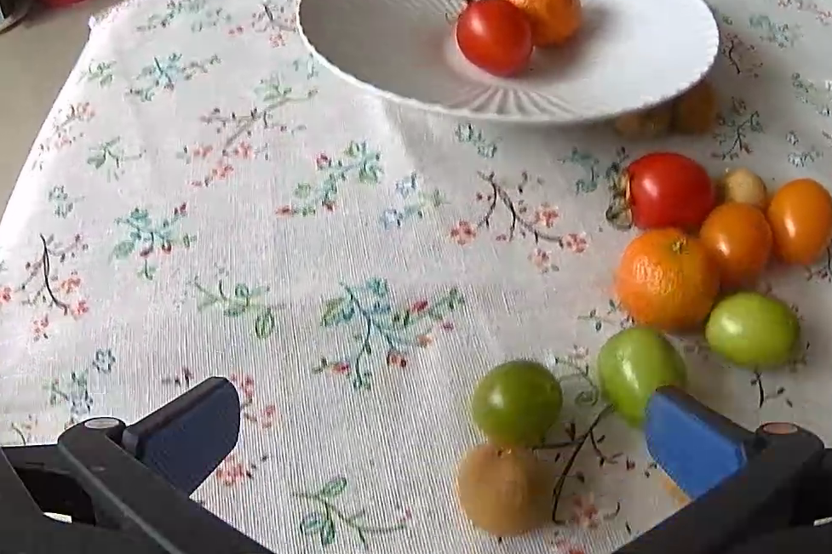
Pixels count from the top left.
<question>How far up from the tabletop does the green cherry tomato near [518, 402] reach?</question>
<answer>roughly 2.2 centimeters</answer>
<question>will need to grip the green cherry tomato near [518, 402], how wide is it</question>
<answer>roughly 2.5 centimeters</answer>
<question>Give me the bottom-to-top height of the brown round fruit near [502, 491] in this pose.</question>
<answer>roughly 2.1 centimeters</answer>
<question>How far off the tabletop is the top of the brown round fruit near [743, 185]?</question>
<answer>roughly 2.2 centimeters</answer>
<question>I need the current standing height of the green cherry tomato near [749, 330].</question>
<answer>roughly 2.3 centimeters</answer>
